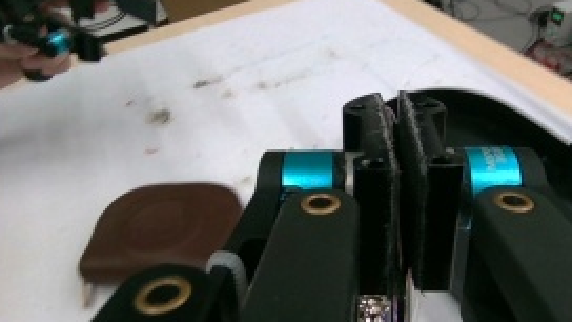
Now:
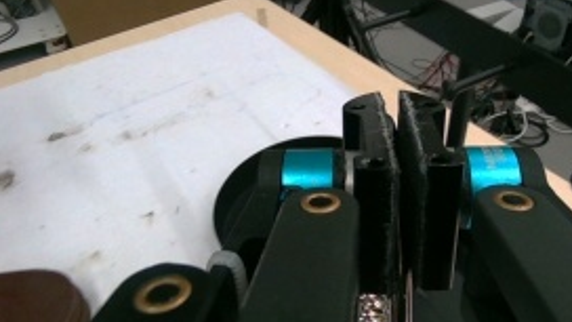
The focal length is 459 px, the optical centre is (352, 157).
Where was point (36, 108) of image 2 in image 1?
[181, 61]
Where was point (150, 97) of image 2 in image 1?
[279, 55]
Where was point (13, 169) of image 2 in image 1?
[168, 108]
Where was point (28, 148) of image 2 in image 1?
[178, 92]
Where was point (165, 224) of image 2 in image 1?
hidden
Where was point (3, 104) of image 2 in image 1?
[152, 57]
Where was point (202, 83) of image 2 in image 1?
[325, 45]
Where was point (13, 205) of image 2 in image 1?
[172, 136]
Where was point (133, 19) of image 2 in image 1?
[226, 6]
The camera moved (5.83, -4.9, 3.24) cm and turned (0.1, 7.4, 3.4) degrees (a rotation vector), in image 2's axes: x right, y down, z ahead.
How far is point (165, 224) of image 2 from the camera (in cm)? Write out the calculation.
Same point in image 1: hidden, so can't triangulate
Depth ≈ 37.7 cm
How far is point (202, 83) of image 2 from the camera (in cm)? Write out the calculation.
Same point in image 1: (325, 45)
Lens distortion: small
Corrected for the turn = (325, 45) rotated by (-0.1, -7.4, -3.4) degrees = (258, 48)
Shift in x = 258 - 202 = 56 px
Pixels from centre = 258 - 352 = -94 px
Depth = (focal length · move right - pixels from centre · move ahead) / shift = (459 · 5.83 - (-94) · 3.24) / 56 = (2675.97 - (-304.56)) / 56 = 2980.53 / 56 = 53.2 cm
